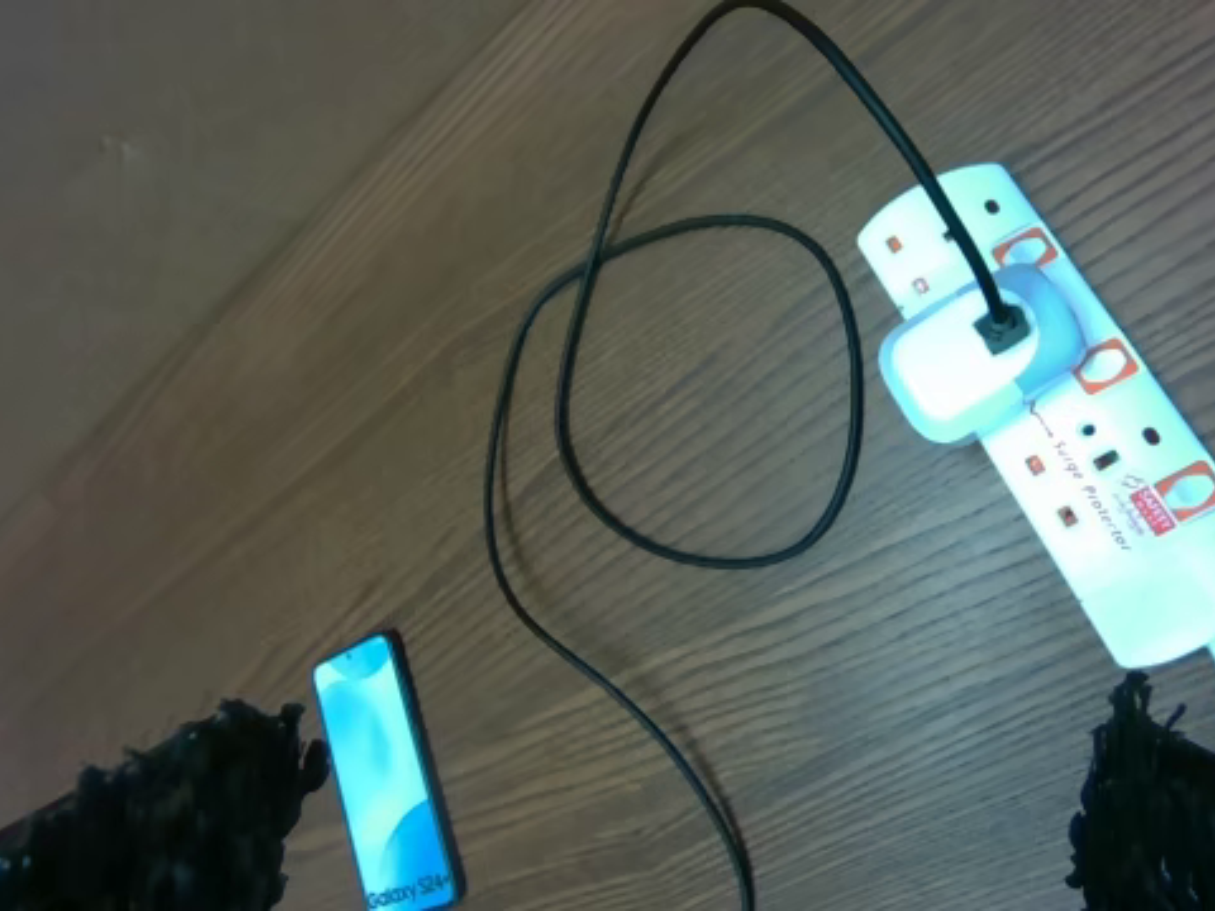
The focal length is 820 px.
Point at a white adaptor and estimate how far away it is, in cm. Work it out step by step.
Pixel: (1170, 560)
Endpoints: (1049, 550), (1199, 443)
Span in the image = sqrt((1199 - 1049)^2 + (550 - 443)^2) = 184 px
Actual span ≈ 6.4 cm
Depth = focal length * actual span / span in the image = 820 * 6.4 / 184 = 28.5 cm
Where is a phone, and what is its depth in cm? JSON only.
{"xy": [398, 831], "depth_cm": 47.5}
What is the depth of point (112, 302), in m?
0.57
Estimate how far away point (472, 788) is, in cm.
46.2
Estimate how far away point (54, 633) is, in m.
0.68
